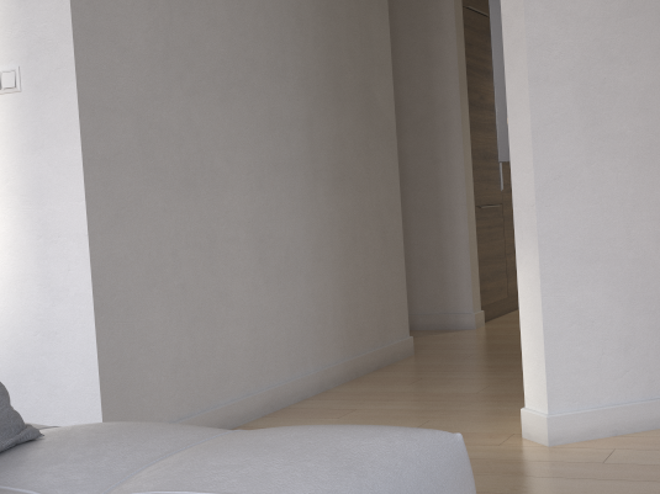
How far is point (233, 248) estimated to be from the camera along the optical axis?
4.20m

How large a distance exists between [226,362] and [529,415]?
1196mm

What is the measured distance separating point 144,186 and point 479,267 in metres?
3.50

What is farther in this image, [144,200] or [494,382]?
[494,382]

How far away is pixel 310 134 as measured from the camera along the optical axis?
4.81m

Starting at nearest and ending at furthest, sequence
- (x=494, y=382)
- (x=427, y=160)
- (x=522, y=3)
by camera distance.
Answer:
(x=522, y=3) → (x=494, y=382) → (x=427, y=160)

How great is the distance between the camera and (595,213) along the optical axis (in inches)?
137

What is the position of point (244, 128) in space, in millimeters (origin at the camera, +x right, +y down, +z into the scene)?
(-332, -464, 4310)

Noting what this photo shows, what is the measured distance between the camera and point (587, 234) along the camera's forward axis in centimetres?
348

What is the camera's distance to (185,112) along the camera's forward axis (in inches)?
155

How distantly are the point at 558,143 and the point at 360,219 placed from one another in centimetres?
191

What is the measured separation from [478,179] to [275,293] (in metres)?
2.75

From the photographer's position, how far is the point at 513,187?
354cm

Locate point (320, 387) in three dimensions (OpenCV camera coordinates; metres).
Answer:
(-0.04, 0.61, 4.76)

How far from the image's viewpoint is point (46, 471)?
1.68 m

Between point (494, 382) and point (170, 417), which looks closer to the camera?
point (170, 417)

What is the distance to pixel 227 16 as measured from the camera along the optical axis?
13.9ft

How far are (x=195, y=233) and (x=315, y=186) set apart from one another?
3.24 ft

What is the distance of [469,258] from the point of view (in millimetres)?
6668

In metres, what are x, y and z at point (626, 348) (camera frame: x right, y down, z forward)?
(0.97, 0.33, 3.53)

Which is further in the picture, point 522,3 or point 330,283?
point 330,283

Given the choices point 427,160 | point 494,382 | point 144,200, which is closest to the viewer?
point 144,200

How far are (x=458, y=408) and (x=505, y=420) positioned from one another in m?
0.32
